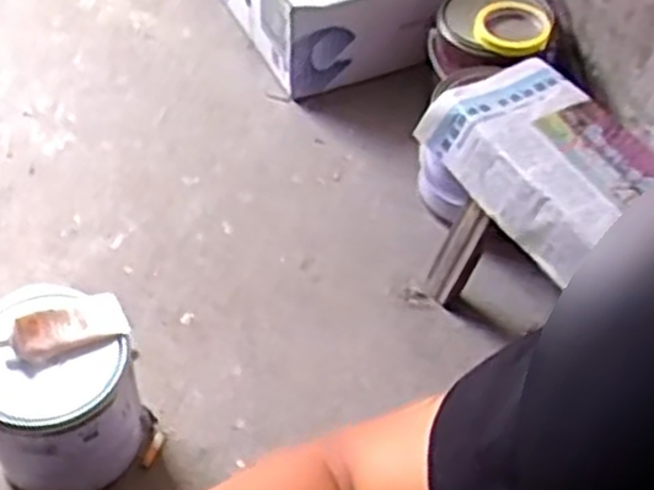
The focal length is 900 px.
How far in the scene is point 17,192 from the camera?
3.959ft

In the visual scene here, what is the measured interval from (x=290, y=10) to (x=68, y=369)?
24.78 inches

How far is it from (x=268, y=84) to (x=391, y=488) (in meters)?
1.140

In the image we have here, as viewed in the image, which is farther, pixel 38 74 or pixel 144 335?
pixel 38 74

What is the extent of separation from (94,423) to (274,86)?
0.692 metres

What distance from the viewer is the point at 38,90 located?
1372 millimetres

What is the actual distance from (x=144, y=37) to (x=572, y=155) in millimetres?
803

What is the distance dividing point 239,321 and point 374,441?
0.767 m

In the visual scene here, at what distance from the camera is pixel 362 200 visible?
1204 millimetres

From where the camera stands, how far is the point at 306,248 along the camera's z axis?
114.4cm

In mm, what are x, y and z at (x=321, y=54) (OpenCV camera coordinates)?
(-8, -275, 1298)

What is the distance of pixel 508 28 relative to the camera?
120.6cm

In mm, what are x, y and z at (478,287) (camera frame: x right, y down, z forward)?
(190, 54, 1133)

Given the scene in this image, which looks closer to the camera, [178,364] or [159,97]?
[178,364]

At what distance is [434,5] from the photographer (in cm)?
133.0

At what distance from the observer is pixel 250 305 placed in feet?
3.575

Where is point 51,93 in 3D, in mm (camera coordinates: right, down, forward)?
(-426, -234, 1371)

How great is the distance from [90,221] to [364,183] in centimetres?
37.0

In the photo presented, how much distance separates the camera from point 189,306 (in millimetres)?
1094

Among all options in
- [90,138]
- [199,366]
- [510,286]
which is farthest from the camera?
[90,138]

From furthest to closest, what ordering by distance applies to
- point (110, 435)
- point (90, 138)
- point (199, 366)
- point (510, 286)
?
1. point (90, 138)
2. point (510, 286)
3. point (199, 366)
4. point (110, 435)

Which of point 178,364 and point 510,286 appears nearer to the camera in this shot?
point 178,364

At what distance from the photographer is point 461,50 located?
119.9 centimetres
